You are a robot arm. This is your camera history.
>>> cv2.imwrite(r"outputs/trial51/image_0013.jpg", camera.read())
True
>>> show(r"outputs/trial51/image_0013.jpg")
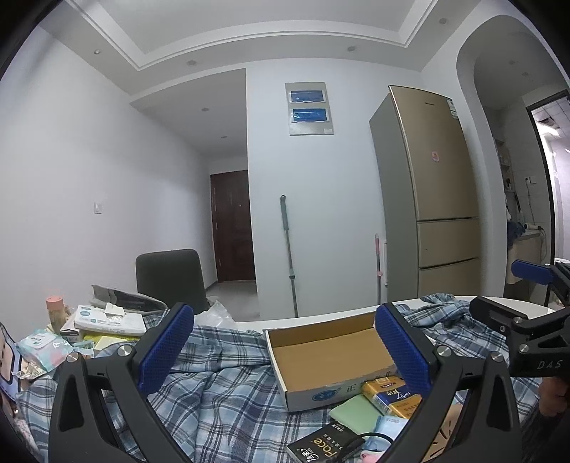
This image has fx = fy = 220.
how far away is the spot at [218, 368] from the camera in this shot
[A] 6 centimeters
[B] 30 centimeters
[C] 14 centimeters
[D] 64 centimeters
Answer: [B] 30 centimeters
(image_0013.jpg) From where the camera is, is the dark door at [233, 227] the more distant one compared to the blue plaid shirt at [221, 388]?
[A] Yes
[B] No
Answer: [A] Yes
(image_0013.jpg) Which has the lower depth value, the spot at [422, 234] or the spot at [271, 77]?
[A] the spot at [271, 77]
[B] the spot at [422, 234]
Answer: [B] the spot at [422, 234]
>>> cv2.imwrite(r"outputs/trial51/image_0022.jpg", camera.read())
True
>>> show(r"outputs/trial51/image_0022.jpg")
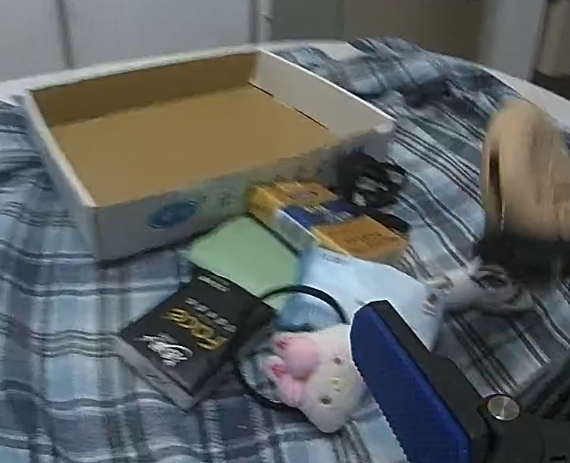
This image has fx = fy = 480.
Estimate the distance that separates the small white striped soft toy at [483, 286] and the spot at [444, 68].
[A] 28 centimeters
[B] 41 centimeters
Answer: [A] 28 centimeters
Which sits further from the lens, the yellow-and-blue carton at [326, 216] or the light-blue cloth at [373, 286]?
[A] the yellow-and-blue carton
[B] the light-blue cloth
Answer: [A] the yellow-and-blue carton
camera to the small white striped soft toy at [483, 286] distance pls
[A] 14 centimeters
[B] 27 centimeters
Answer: [B] 27 centimeters
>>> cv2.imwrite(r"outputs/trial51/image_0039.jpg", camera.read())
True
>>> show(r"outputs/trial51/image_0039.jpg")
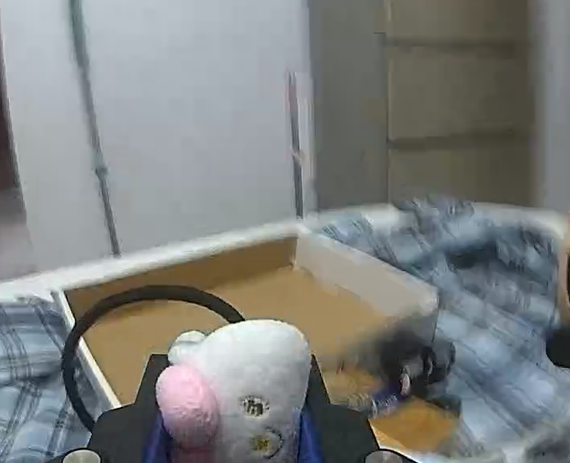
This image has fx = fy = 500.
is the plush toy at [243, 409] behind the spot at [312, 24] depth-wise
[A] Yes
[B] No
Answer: [B] No
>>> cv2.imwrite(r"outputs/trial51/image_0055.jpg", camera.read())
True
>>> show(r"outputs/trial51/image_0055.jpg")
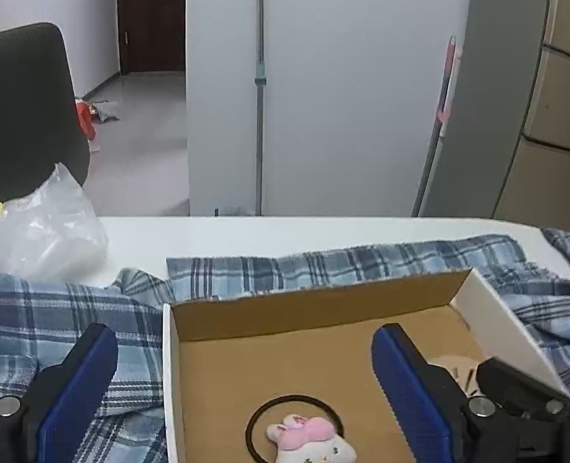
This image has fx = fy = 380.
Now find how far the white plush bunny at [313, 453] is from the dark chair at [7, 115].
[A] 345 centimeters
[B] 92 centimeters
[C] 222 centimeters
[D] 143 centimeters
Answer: [B] 92 centimeters
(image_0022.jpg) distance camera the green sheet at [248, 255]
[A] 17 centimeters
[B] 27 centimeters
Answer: [B] 27 centimeters
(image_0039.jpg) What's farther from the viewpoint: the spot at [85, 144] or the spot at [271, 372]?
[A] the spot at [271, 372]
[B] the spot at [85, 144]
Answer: [B] the spot at [85, 144]
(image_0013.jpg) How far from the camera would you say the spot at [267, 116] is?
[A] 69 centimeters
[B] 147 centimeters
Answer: [B] 147 centimeters
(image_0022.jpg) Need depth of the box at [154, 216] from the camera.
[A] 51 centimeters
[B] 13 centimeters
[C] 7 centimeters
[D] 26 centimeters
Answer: [D] 26 centimeters
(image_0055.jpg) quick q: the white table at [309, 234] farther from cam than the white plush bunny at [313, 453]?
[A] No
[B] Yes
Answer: [B] Yes
